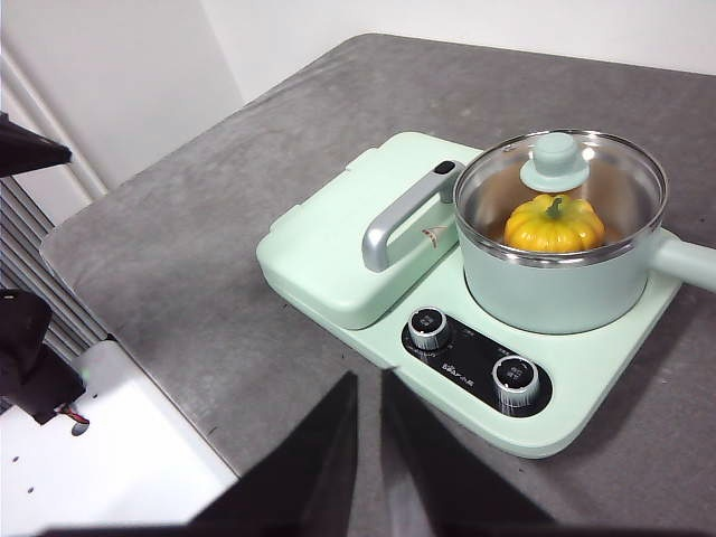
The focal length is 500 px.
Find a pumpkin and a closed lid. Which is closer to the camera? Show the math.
Pumpkin: at (554, 224), depth ≈ 42.7 cm
Closed lid: at (558, 168), depth ≈ 36.9 cm
Compare the depths: 36.9 < 42.7
Closer to the camera: closed lid
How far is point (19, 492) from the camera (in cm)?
48.8
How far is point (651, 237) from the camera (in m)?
0.36
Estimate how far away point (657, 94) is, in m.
0.70
